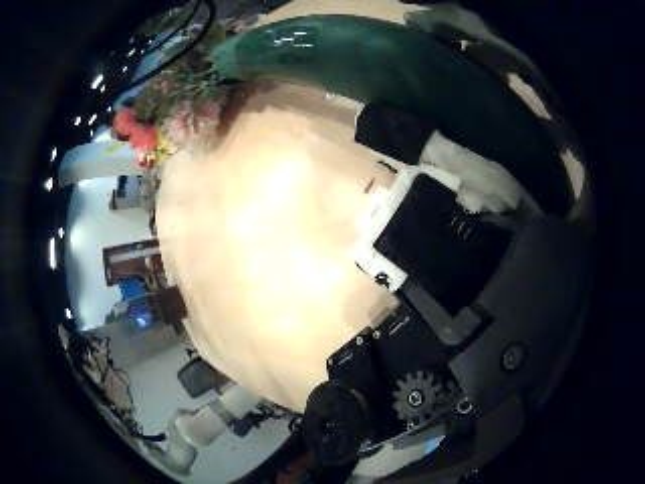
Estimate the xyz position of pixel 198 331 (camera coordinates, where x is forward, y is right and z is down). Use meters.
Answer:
(0.342, -0.366, 0.288)

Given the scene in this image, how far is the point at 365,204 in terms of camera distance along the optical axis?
0.084m

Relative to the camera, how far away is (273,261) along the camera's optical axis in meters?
0.125

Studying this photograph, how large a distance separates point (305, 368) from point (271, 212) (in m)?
0.159

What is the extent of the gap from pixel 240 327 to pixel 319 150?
0.749 ft

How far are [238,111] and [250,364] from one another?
36.0cm

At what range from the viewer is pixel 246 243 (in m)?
0.140

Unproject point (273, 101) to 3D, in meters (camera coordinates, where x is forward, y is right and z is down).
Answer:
(0.106, -0.040, -0.125)

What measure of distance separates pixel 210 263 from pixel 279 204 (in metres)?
0.160

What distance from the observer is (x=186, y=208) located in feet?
0.748

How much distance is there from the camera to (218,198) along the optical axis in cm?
15.9

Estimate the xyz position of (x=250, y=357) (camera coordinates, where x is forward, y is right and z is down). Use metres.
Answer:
(0.186, -0.103, 0.186)

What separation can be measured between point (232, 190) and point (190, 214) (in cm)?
15.4

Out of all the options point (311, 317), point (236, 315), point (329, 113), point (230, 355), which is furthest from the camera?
point (230, 355)

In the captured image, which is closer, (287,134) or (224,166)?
(287,134)

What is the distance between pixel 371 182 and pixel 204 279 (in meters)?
0.279

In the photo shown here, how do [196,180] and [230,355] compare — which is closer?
[196,180]

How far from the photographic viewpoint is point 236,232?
5.78 inches

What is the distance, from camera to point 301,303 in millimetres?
117

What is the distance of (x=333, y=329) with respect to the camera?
0.105 m

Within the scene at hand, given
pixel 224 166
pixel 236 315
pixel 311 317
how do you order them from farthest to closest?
1. pixel 236 315
2. pixel 224 166
3. pixel 311 317

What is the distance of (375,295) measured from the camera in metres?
0.087

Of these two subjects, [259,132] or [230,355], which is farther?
[230,355]
